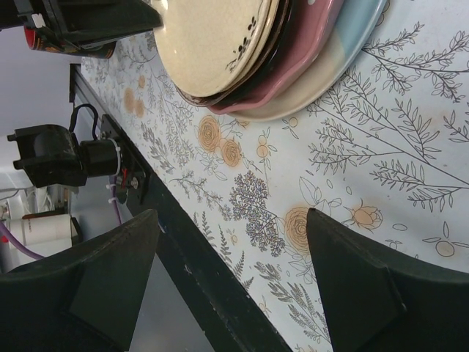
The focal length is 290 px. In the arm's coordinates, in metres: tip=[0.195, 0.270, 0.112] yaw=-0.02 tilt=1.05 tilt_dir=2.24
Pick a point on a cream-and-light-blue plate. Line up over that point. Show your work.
Cream-and-light-blue plate: pixel (352, 37)
Going straight down, the gripper lands at: (332, 192)
Gap right in the picture ≈ 0.017 m
Gap up in the picture ≈ 0.102 m
Picture right, in the arm's axes = (cos(yaw), sin(yaw)) = (cos(-0.02), sin(-0.02)) = (1.000, -0.020)
Picture up, in the arm's axes = (-sin(yaw), cos(yaw)) = (0.020, 1.000)
Move = gap right × picture right + gap up × picture up = 0.017 × (1.000, -0.020) + 0.102 × (0.020, 1.000) = (0.019, 0.102) m
Target = tip + move = (0.195, 0.270) + (0.019, 0.102) = (0.214, 0.372) m
Distance to move = √(0.019² + 0.102²) = 0.104 m
Lined up before moving (within 0.02 m)? 0.104 ≥ 0.02, so no
